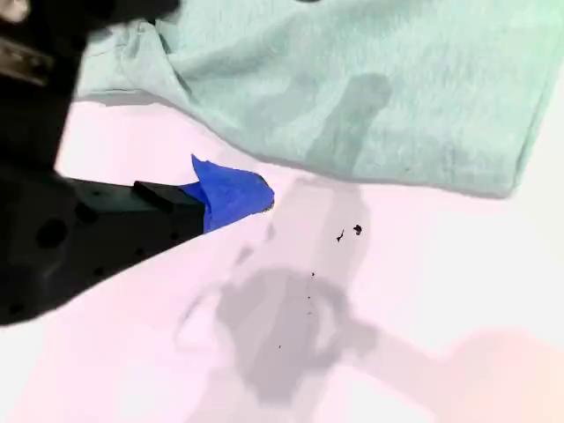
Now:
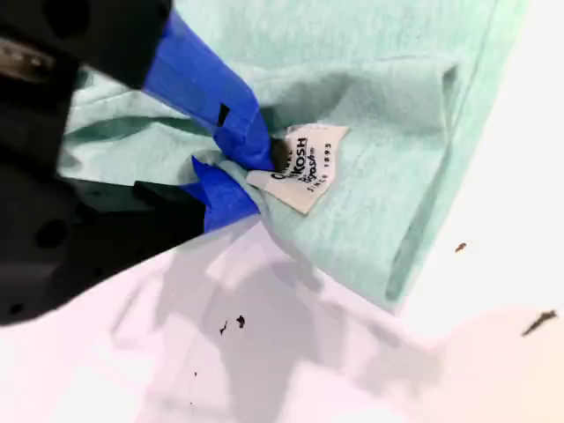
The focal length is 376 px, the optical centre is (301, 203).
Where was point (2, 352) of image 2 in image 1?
[137, 286]
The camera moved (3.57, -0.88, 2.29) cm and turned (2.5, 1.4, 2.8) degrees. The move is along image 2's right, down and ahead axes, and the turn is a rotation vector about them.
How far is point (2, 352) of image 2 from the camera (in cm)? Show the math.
Same point in image 1: (137, 286)
Lens distortion: too large to triangulate
Estimated depth ≈ 14.4 cm
